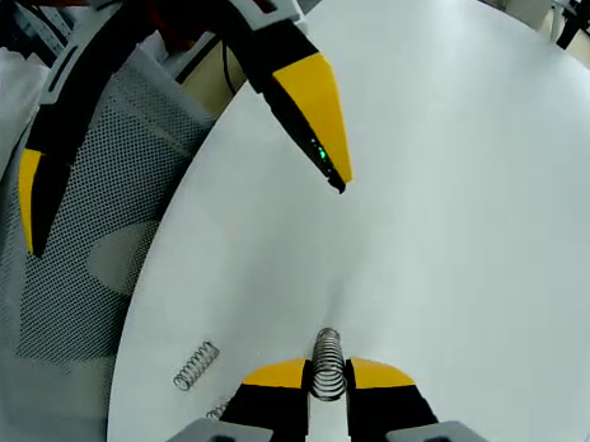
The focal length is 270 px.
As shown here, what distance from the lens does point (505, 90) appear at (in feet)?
0.744

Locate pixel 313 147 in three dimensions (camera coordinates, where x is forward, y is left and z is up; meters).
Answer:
(0.091, -0.006, 0.026)

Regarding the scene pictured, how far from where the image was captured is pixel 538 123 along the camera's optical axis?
20.8 cm

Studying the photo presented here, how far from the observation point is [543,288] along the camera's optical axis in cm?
15.9

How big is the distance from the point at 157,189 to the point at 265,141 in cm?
12.5

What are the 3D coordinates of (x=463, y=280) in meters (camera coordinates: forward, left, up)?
(0.178, -0.132, -0.046)

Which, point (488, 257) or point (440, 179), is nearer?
point (488, 257)

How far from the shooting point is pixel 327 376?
98 mm

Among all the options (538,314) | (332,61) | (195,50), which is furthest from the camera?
(195,50)

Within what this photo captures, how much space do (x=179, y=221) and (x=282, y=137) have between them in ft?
0.395

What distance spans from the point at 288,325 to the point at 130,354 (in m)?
0.164

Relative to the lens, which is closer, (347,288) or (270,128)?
(347,288)

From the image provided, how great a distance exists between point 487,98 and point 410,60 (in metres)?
0.101

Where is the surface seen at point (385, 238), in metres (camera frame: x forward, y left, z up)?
(0.198, -0.070, -0.013)

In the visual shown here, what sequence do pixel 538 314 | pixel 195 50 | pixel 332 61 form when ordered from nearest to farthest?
pixel 538 314, pixel 332 61, pixel 195 50

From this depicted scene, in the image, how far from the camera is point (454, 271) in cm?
18.1

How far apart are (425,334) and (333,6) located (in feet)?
1.431

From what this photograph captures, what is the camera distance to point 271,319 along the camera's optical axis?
193mm

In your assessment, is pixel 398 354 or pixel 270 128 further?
pixel 270 128

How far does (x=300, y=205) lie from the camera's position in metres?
0.216

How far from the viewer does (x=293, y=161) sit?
0.753 feet

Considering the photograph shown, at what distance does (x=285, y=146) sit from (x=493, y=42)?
1.219 feet

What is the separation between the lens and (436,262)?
186 mm
